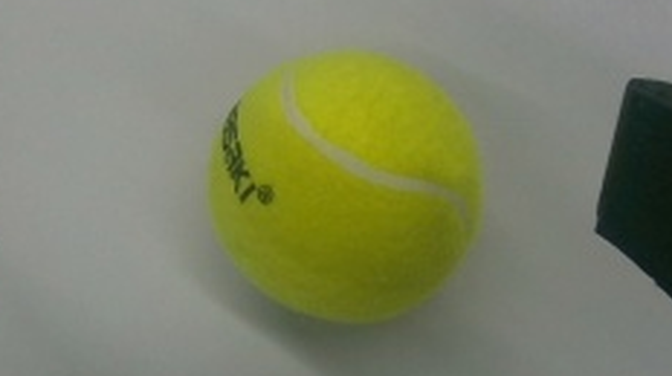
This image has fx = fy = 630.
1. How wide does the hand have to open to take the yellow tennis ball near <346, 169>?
Probably around 6 cm.
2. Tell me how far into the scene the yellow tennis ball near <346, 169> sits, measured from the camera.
Approximately 13 cm.
